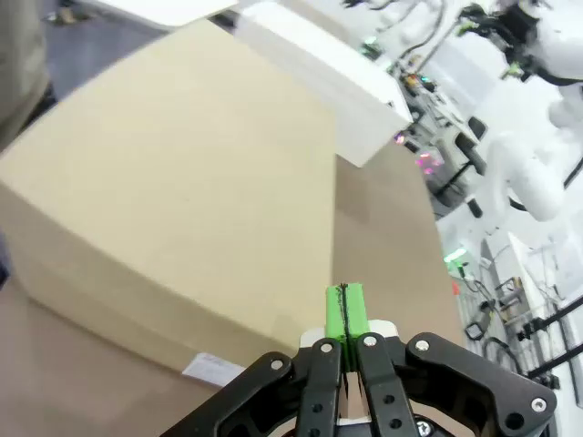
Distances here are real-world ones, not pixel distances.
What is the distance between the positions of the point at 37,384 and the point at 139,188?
0.17 m

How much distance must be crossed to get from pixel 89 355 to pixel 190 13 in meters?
0.82

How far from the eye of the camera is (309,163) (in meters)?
0.30

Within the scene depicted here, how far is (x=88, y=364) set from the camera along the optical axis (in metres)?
0.20

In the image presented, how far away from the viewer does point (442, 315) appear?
499 mm

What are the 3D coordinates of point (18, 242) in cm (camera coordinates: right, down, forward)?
(-15.9, 1.1, 14.4)

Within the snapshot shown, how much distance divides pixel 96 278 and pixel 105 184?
0.05 meters

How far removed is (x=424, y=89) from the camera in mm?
2419

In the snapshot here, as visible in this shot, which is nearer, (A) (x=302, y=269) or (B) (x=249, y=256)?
(B) (x=249, y=256)

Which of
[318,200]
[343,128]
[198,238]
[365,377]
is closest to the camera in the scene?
[365,377]

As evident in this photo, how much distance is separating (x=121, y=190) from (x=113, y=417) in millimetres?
170

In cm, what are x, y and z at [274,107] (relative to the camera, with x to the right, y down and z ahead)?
(-1.9, -11.9, 32.5)

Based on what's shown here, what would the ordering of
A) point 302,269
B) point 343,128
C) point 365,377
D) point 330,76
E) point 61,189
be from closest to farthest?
point 365,377 → point 61,189 → point 302,269 → point 330,76 → point 343,128

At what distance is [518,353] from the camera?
83.8 cm

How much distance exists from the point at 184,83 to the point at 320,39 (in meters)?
0.51

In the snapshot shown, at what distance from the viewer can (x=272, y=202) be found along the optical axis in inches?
9.44

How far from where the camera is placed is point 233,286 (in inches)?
7.03

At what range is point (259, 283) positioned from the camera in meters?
0.19

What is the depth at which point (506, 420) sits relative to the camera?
6.4 centimetres

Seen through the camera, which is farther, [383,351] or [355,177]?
[355,177]

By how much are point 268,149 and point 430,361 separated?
0.724ft

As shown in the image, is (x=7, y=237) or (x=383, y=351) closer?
(x=383, y=351)

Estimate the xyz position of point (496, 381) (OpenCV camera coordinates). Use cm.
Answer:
(6.1, 4.7, 7.7)
